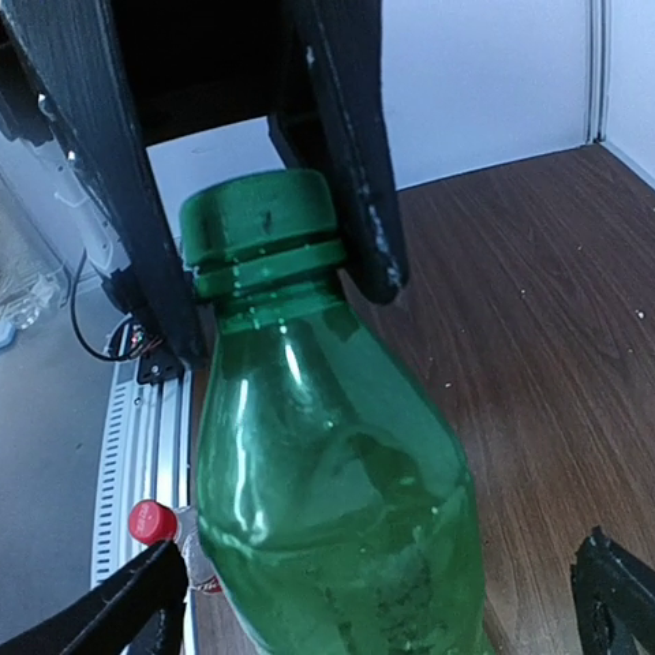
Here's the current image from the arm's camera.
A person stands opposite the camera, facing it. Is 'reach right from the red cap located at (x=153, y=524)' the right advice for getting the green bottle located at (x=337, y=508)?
No.

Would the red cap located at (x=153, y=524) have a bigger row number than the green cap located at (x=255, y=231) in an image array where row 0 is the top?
Yes.

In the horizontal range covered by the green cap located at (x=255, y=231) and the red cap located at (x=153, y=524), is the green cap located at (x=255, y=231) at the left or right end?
Right.

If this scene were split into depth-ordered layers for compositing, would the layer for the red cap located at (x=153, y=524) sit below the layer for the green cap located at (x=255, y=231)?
Yes.

